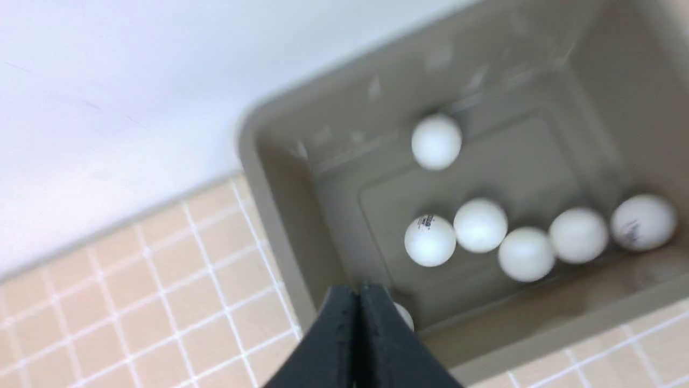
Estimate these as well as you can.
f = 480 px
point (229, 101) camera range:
0.327 m
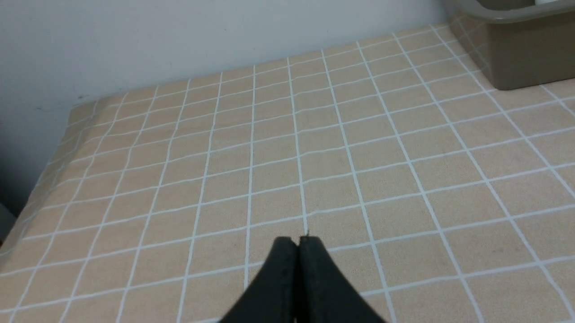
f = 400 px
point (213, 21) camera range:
0.539 m
